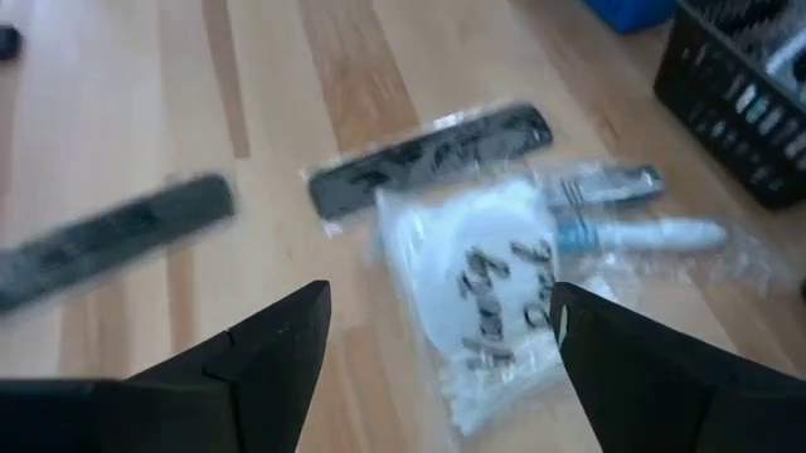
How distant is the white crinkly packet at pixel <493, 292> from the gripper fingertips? Approximately 40mm
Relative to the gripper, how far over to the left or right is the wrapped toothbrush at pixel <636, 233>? 91mm right
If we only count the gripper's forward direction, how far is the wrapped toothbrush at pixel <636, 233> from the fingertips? Approximately 70mm
